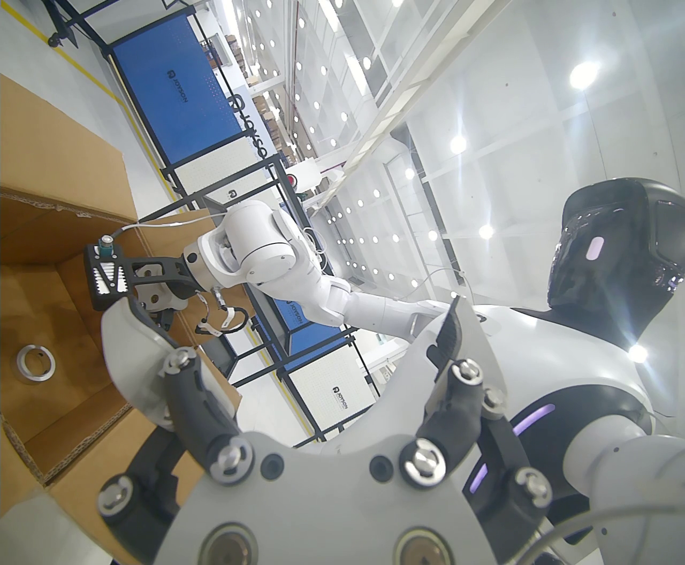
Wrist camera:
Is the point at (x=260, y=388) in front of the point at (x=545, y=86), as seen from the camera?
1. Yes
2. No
1.
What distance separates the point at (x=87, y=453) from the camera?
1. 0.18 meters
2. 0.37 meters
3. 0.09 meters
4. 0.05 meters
1.
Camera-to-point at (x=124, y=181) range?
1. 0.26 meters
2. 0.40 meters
2.
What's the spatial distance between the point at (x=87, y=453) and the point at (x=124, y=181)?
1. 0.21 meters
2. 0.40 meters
2.
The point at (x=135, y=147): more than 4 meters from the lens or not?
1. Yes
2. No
2.
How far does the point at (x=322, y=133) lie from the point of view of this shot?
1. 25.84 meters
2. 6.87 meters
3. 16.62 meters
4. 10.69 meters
2.
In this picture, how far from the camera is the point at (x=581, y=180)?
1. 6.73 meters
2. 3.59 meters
2.
